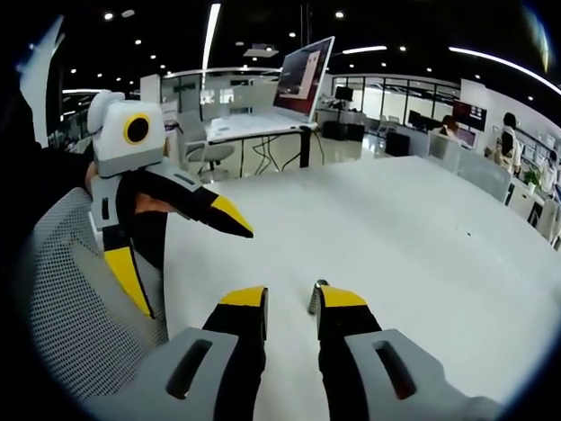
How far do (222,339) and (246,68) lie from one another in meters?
6.109

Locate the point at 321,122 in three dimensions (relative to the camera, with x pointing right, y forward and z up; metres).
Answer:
(0.996, 4.258, 2.148)

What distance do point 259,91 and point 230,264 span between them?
227.07 inches

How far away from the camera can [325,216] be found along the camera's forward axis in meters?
0.366

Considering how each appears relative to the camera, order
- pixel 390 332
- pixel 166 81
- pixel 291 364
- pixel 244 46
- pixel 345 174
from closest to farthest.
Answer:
pixel 390 332 → pixel 291 364 → pixel 345 174 → pixel 244 46 → pixel 166 81

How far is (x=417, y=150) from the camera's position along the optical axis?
3.281m

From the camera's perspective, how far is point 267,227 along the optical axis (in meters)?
0.337

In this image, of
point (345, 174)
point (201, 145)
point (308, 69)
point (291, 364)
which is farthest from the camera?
point (201, 145)

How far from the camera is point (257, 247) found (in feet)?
0.954

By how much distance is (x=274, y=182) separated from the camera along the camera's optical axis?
49.9 cm

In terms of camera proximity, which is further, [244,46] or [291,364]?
[244,46]

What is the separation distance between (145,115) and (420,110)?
18.499 ft

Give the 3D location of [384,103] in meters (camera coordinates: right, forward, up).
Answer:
(2.954, 4.240, 3.034)

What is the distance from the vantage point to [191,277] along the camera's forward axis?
23.4cm

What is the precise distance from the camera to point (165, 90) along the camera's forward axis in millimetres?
4007

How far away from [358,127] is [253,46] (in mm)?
3380

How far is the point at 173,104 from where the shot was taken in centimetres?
424.9

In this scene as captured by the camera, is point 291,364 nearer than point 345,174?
Yes

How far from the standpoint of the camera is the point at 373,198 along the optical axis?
0.432 meters

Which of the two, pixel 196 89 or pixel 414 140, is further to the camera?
pixel 196 89

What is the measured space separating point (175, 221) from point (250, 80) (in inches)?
227.22

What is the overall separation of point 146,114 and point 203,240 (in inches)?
8.81

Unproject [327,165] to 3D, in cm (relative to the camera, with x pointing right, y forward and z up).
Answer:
(16.1, 62.6, 15.2)
